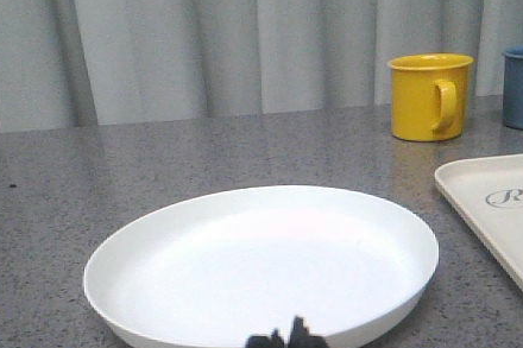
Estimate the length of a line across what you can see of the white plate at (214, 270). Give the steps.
Physical span ~ 17.3 cm
Edges: (89, 300), (437, 250)
Apparent span = sqrt((437 - 89)**2 + (300 - 250)**2) = 352 px
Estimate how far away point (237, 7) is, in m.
0.662
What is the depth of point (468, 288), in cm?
29.8
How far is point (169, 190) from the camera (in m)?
0.473
